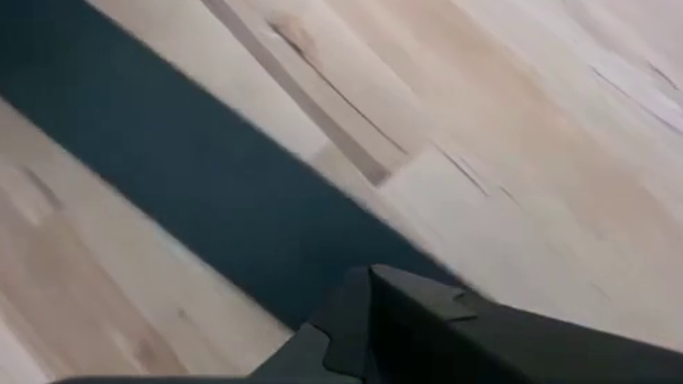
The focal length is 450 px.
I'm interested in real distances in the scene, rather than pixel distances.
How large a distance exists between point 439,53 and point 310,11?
0.066 m

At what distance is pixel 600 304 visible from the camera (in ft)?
0.656

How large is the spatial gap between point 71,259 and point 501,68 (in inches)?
8.82

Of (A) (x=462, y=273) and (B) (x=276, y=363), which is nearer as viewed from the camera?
(B) (x=276, y=363)

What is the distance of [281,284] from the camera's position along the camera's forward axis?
0.670ft

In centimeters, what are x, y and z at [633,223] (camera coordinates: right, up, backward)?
(13.1, -1.4, -20.4)

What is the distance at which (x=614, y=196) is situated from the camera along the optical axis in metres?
0.206

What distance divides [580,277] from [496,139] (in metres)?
0.072

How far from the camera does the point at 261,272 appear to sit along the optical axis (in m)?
0.205

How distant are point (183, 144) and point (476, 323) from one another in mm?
183

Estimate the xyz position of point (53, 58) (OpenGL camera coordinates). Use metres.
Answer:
(-0.146, 0.068, -0.222)

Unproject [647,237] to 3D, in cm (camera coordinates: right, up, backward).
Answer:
(13.6, -2.1, -20.3)

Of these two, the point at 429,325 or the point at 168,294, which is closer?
the point at 429,325

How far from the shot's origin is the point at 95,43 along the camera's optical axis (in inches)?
8.76

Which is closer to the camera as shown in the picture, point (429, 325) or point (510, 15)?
point (429, 325)

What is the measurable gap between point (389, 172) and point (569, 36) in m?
0.107

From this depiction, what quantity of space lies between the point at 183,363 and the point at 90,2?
0.613 feet

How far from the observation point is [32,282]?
0.680ft

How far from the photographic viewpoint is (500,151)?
21.0cm

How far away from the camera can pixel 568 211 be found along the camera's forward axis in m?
0.206

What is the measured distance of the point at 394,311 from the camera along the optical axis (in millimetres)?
78
